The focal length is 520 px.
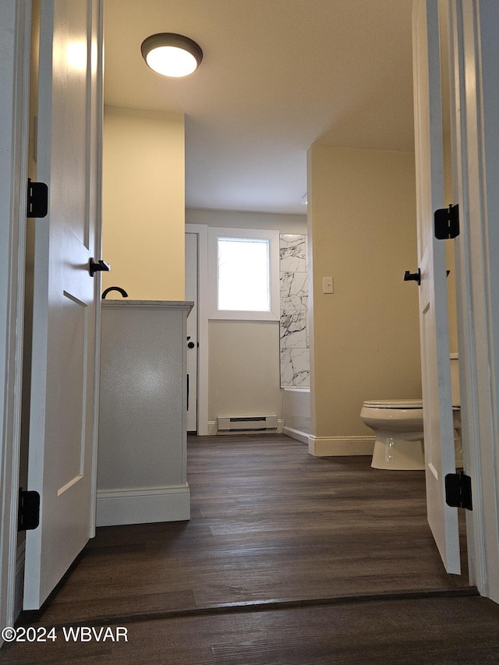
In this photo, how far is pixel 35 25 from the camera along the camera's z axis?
157 cm

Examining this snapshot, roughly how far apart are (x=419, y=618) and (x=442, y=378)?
601mm

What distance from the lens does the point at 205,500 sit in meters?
2.44

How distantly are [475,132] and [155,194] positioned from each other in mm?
2639

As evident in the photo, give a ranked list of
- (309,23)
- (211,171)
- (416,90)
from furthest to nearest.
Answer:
(211,171), (309,23), (416,90)

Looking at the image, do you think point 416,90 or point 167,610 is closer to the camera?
point 167,610

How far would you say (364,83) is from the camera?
330 cm

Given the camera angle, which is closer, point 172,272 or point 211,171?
point 172,272

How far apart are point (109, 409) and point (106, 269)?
0.59 meters

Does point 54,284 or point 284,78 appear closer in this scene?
point 54,284

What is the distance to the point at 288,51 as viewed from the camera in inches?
117

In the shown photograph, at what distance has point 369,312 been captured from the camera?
13.4ft

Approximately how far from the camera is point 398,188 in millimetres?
4219

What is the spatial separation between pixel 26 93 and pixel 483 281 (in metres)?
1.19

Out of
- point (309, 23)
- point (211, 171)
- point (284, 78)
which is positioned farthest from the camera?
point (211, 171)

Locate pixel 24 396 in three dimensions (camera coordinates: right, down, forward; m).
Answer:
(-0.59, 0.17, 1.36)

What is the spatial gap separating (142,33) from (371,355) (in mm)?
2660

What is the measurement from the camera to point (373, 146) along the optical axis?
4184 millimetres

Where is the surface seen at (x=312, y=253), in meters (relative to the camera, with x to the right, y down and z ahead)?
(0.49, -0.61, 4.03)

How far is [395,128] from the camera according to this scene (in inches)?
152

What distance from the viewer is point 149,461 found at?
2074mm

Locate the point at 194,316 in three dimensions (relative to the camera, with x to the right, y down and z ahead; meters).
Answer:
(-0.58, -0.16, 5.49)

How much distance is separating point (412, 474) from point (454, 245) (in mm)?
1983
